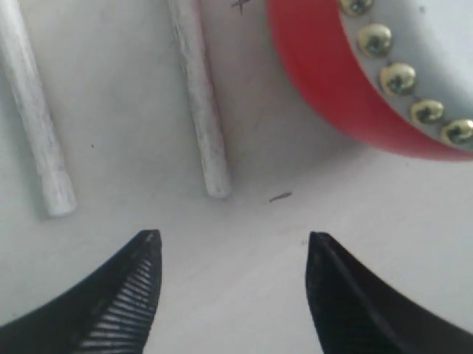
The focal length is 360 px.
[request] How far must the jaws travel forward to reach the level of the red drum at pixel <318, 81>? (Unit: cm) Return JSON.
[reply] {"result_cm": 3}
[request] Vertical misalignment, gripper frame, to the red drum at pixel <318, 81>: how much and which way? (Unit: cm) Return JSON. Use signs: + is down.
[reply] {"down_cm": -5}
[request] the drumsticks at pixel <203, 103> less than 20cm from the end effector fingertips
Return JSON.
[reply] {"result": true}
[request] Is the red drum at pixel <318, 81> sitting left or right of the fingertips? Return JSON.
[reply] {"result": "right"}
